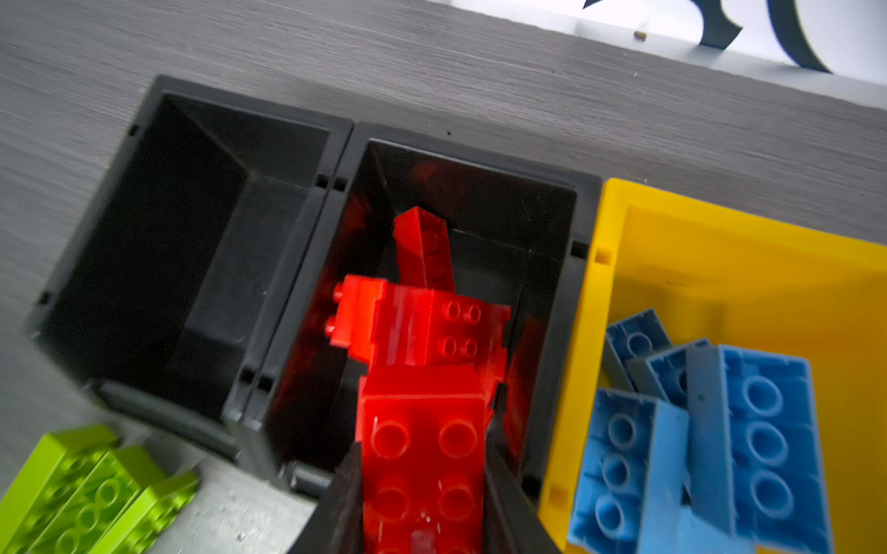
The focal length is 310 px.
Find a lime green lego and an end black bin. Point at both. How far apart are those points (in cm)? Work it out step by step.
Lime green lego: pixel (127, 472), depth ≈ 18.3 cm
End black bin: pixel (161, 303), depth ≈ 19.9 cm
Difference across the image ≈ 9.3 cm
Depth difference = 19.9 - 18.3 = 1.6 cm
Distance = √(difference across the image² + depth difference²) = √(9.3² + 1.6²) = 9.4 cm
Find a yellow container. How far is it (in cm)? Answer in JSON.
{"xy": [750, 281], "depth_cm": 15.7}
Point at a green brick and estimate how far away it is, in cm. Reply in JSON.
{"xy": [134, 533], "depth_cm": 17.0}
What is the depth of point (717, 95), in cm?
23.7
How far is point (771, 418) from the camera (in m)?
0.120
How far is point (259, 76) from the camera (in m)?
0.277
